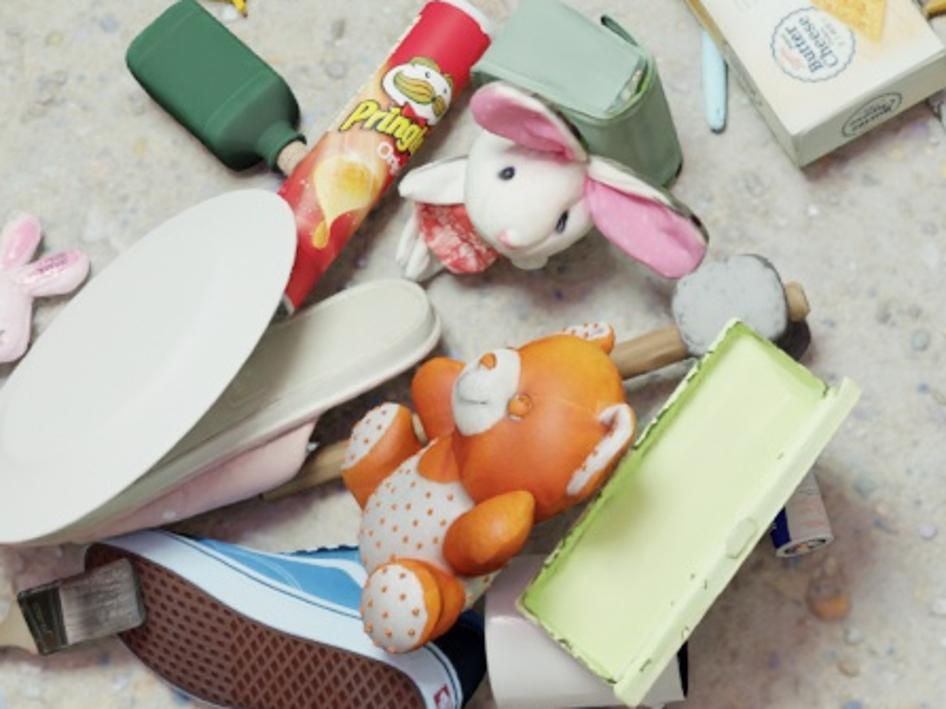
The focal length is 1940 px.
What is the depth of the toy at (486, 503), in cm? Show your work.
Edge pixels: (363, 568), (614, 332)
Physical size across the line of sight ≈ 17.5 cm
Apparent size = √((614 − 363)² + (568 − 332)²) = 345 px
Distance = focal length × physical size ÷ apparent size = 1940 × 17.5 ÷ 345 = 98.4 cm
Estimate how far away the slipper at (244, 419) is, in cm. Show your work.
Edge pixels: (27, 541), (438, 316)
Physical size across the line of sight ≈ 26.4 cm
Apparent size = √((438 − 27)² + (541 − 316)²) = 469 px
Distance = focal length × physical size ÷ apparent size = 1940 × 26.4 ÷ 469 = 109.2 cm
